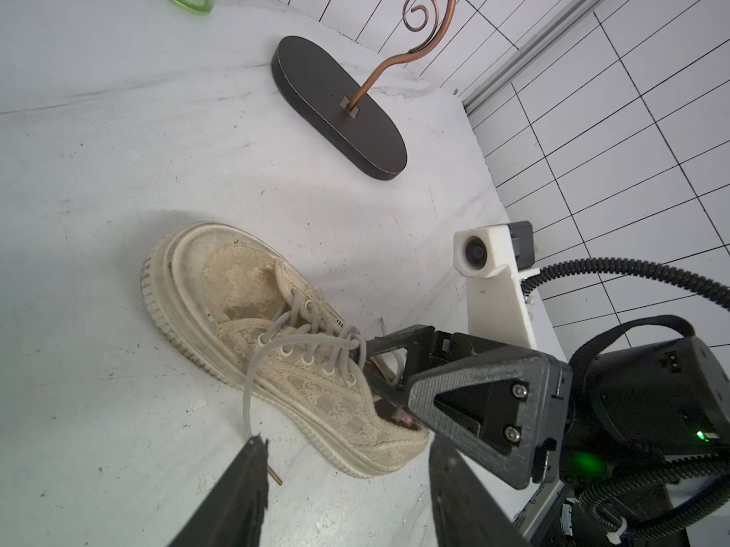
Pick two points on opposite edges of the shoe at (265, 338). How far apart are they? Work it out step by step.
Actual span ≈ 21.7 cm
Opposite edges: (180, 230), (374, 475)
Span in the image = √((374 − 180)² + (475 − 230)²) = 313 px
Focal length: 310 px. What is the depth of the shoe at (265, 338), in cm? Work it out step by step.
Distance from the camera = focal length × actual span / span in the image = 310 × 21.7 / 313 = 21.5 cm
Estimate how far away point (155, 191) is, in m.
0.245
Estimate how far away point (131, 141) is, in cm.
24.7
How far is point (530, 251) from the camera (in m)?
0.206
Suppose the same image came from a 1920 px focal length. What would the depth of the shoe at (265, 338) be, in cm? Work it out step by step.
Distance from the camera = focal length × actual span / span in the image = 1920 × 21.7 / 313 = 133.1 cm
